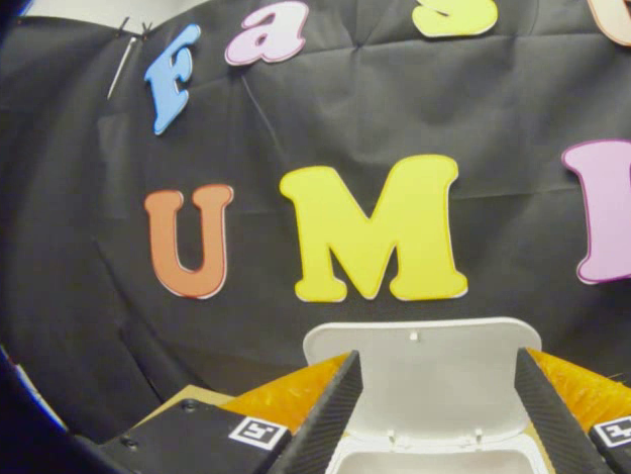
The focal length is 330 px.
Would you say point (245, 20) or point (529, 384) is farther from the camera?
point (245, 20)

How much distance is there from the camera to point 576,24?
0.36 metres

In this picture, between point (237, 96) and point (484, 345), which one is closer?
point (484, 345)

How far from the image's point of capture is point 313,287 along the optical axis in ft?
2.15

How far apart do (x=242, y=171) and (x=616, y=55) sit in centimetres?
86.3

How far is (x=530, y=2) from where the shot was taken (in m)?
0.40

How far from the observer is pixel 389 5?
536 mm

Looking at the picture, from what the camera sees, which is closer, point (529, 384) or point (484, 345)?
point (529, 384)

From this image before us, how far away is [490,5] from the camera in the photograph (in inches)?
17.55

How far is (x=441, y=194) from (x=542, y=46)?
1.382ft

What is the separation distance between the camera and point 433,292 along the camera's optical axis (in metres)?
0.56

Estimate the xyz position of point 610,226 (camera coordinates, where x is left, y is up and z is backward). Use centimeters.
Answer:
(-50.6, 1.0, -38.6)

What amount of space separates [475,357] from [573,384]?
0.446 feet

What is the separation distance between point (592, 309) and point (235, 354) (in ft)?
2.66

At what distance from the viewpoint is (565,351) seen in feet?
1.52

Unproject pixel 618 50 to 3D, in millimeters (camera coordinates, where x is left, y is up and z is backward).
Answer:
(-570, 449, -321)

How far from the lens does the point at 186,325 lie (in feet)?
2.61

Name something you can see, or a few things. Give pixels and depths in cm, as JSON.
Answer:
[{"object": "raised lid", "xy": [421, 374], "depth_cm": 23.3}]
